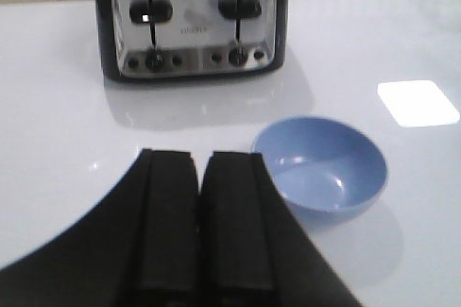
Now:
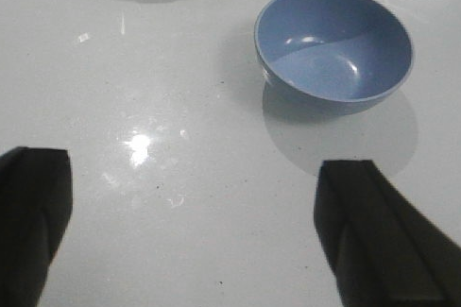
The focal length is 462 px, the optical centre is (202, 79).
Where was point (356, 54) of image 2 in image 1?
[342, 173]
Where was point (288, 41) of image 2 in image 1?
[281, 160]
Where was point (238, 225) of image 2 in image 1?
out of view
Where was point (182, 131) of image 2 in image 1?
hidden
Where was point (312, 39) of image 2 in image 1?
[301, 159]
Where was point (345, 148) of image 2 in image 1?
[337, 258]
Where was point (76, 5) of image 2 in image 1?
[98, 135]
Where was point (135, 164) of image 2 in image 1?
hidden
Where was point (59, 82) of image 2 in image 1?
[81, 201]
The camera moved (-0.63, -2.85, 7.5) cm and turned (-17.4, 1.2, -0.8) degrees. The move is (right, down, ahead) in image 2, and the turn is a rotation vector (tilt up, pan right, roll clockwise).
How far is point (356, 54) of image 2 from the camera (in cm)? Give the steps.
Match in image 1: (342, 173)
Lens distortion: small
With the camera's turn undone = (342, 173) rotated by (17.4, -1.2, 0.8) degrees = (329, 33)
Parallax in x = 329 - 356 = -27 px
Pixels from centre = 329 - 202 = 127 px
Depth = (focal length × move right - pixels from centre × move ahead) / parallax = (462 × (-0.63) - 127 × 7.5) / (-27) = (-291.06 - 952.5) / (-27) = -1243.56 / (-27) = 46.1 cm
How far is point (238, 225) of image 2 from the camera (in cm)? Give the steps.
Match in image 1: out of view, so can't triangulate
Depth ≈ 35.7 cm
